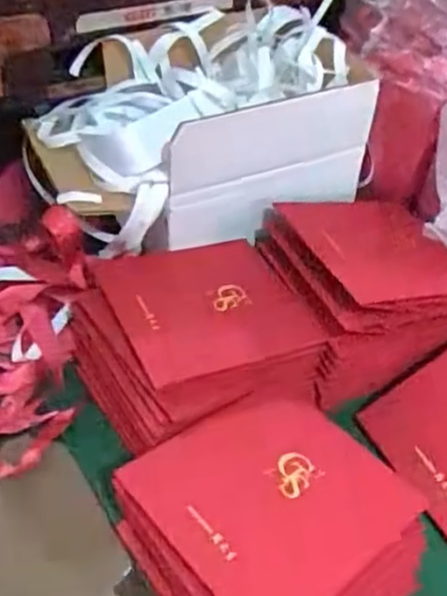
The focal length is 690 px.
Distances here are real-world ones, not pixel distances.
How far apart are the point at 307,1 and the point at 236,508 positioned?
450 mm

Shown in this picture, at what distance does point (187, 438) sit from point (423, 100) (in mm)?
366

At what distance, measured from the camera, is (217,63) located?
628 millimetres

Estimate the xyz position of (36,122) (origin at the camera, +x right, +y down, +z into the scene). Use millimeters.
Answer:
(-154, -145, 572)

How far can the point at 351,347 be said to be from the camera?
1.713ft

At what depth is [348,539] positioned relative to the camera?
0.412 m

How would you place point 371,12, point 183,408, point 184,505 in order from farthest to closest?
point 371,12
point 183,408
point 184,505

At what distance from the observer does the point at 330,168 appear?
0.590 meters

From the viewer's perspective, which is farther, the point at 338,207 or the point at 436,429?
the point at 338,207

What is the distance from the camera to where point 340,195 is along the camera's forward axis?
24.32 inches

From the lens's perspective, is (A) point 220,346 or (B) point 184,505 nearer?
(B) point 184,505

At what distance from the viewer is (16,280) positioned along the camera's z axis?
60.0 centimetres

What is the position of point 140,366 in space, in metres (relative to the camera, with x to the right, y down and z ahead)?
(-0.057, 0.047, 0.486)

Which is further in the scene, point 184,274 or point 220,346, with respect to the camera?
point 184,274

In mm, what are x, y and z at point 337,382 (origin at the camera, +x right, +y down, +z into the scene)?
(90, 66, 538)

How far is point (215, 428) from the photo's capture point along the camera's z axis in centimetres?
46.9

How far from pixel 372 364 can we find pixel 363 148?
191mm

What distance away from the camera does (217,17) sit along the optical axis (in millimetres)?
600

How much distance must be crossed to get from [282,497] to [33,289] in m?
0.272

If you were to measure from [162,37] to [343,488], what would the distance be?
0.383 meters

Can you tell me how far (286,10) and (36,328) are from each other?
35.0cm

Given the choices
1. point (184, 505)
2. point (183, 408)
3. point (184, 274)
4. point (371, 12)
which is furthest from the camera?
point (371, 12)

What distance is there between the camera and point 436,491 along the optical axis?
1.466ft
